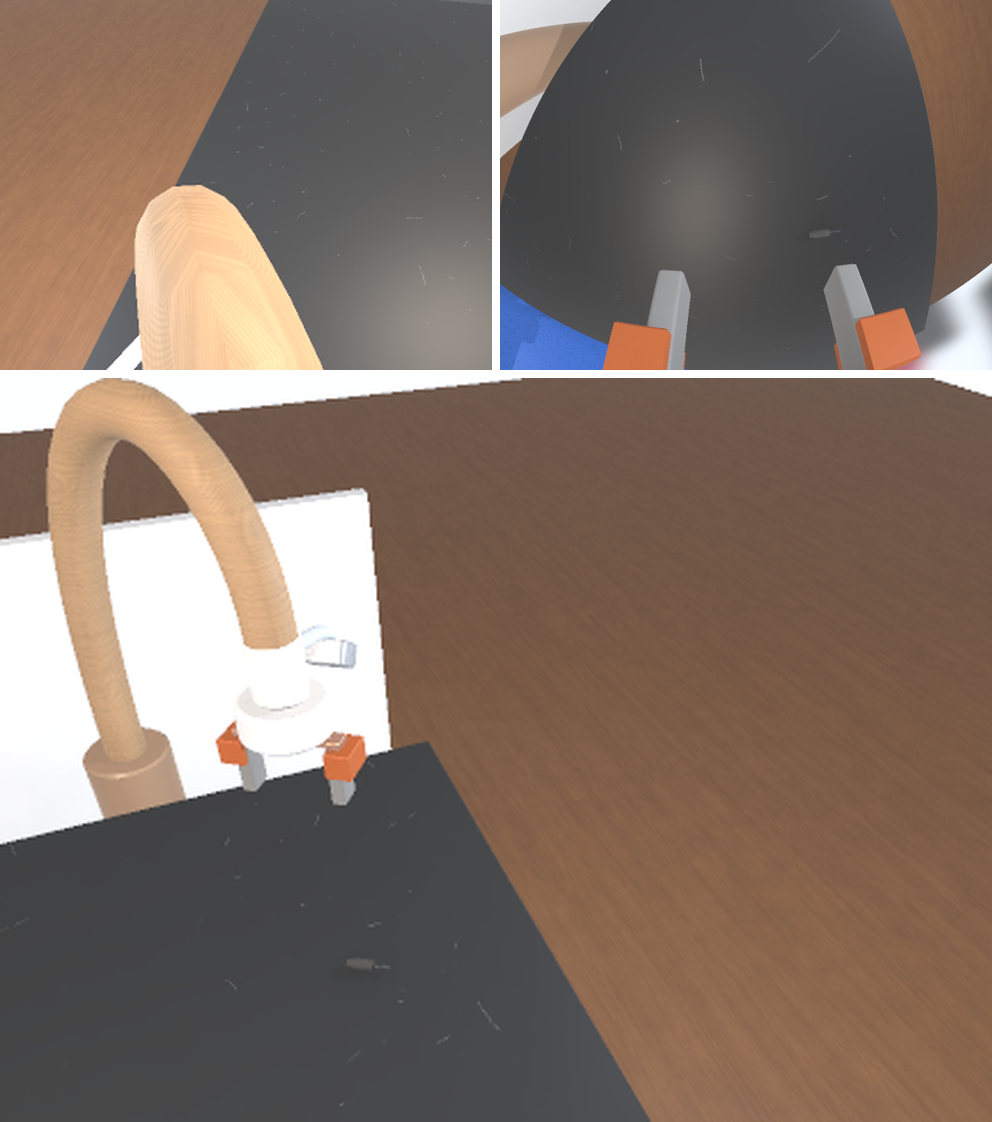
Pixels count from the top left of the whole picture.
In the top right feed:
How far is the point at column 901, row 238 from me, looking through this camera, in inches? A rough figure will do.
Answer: Around 11 in.
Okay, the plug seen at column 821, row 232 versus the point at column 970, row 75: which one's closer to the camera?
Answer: The plug seen at column 821, row 232 is closer.
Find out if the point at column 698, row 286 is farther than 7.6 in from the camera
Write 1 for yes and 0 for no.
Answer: 1
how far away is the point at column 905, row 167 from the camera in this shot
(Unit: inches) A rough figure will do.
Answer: It's roughly 8 in from the lens.
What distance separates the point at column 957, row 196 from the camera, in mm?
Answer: That's 1308 mm.
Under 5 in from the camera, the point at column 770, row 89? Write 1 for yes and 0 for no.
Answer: 0
